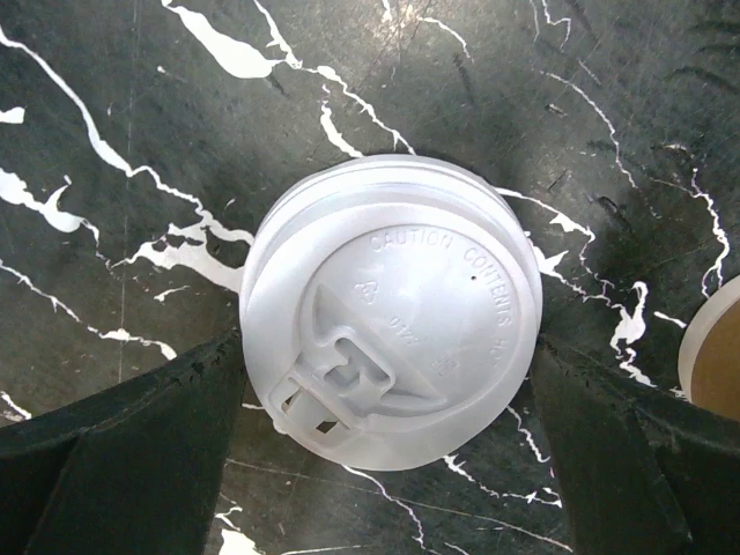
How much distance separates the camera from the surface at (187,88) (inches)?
About 5.3 in.
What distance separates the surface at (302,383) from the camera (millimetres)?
About 132 mm.
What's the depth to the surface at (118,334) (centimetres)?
About 16.0 cm.
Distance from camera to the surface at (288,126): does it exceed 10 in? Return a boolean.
False
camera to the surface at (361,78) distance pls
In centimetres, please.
About 13.1 cm.
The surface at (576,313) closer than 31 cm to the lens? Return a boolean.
True
